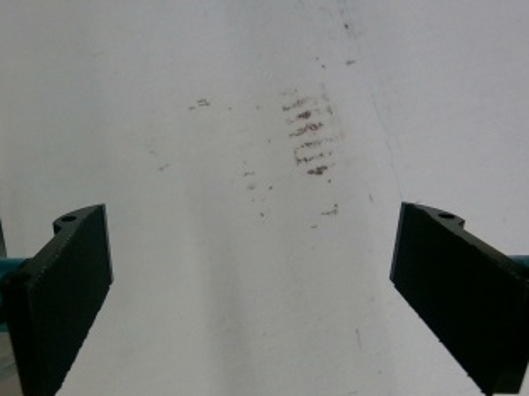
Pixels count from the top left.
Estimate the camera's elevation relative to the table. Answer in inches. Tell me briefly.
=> The camera is at 10.8 inches.
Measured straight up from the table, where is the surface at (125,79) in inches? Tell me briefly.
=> It's 0.0 inches up.
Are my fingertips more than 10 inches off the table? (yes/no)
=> no
